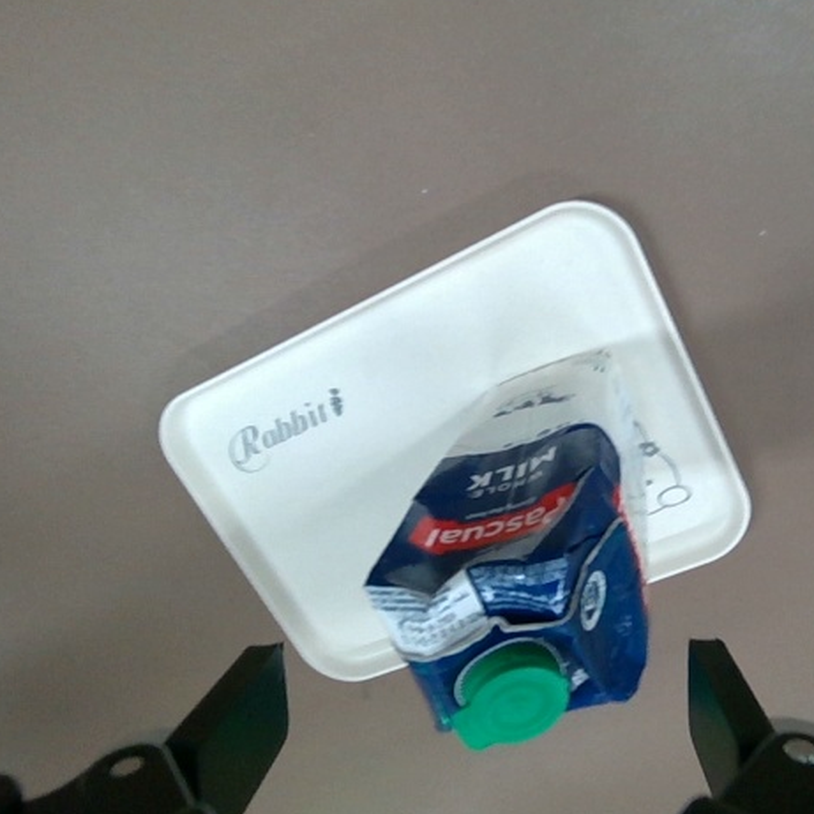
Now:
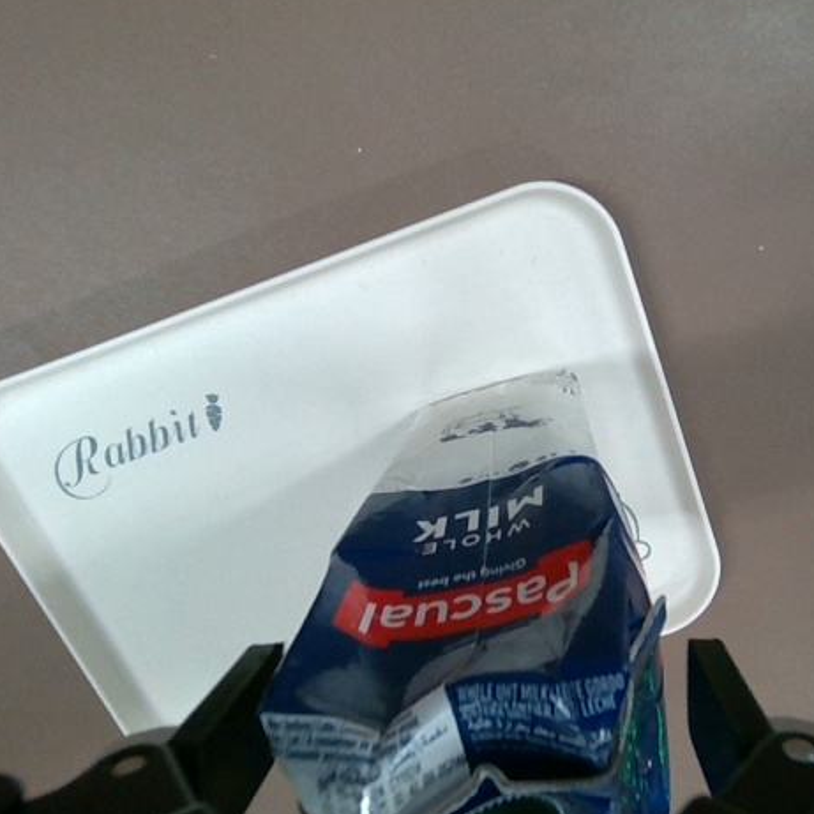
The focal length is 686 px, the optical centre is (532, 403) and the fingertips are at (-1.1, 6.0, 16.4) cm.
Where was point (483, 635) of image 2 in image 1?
[501, 544]
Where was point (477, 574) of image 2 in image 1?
[504, 509]
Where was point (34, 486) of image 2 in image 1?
[217, 465]
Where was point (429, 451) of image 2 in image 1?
[486, 424]
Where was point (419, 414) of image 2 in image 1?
[488, 393]
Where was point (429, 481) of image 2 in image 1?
[483, 447]
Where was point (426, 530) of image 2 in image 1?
[476, 481]
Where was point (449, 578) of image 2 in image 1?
[486, 512]
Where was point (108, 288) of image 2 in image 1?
[254, 315]
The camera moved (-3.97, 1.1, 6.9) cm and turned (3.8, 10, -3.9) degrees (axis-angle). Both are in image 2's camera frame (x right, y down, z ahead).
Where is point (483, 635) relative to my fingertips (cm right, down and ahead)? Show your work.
Match in image 1: (501, 544)
Lens distortion: small
Corrected for the turn = (501, 544) rotated by (-3.8, -10, 3.9) degrees = (366, 590)
Disparity in x = 366 − 483 = -117 px
Pixels from centre = 366 − 532 = -166 px
Depth = (focal length × move right − pixels from centre × move ahead) / disparity = (686 × (-3.97) − (-166) × 6.9) / (-117) = (-2723.42 − (-1145.4)) / (-117) = -1578.02 / (-117) = 13.5 cm
Right of the camera = (x − centre x) × depth / focal length = (483 − 532) × 13.5 / 686 = -1.0 cm
Down from the camera = (y − centre y) × depth / focal length = (635 − 403) × 13.5 / 686 = 4.6 cm
From the fingertips = (right, down, depth) − fingertips = (-1.0, 4.6, 13.5) − (-1.1, 6.0, 16.4) = (0.1, -1.4, -2.9) cm
Would closing now pinch that exact spot? maybe
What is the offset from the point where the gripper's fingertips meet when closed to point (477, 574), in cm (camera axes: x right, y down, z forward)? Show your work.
Match in image 1: (504, 509)
Lens distortion: small
Corrected for the turn = (504, 509) rotated by (-3.8, -10, 3.9) degrees = (372, 553)
Disparity in x = 372 − 477 = -105 px
Pixels from centre = 372 − 532 = -160 px
Depth = (focal length × move right − pixels from centre × move ahead) / disparity = (686 × (-3.97) − (-160) × 6.9) / (-105) = (-2723.42 − (-1104)) / (-105) = -1619.42 / (-105) = 15.4 cm
Right of the camera = (x − centre x) × depth / focal length = (477 − 532) × 15.4 / 686 = -1.2 cm
Down from the camera = (y − centre y) × depth / focal length = (574 − 403) × 15.4 / 686 = 3.8 cm
From the fingertips = (right, down, depth) − fingertips = (-1.2, 3.8, 15.4) − (-1.1, 6.0, 16.4) = (-0.1, -2.2, -1.0) cm
Would closing now pinch that exact spot? no
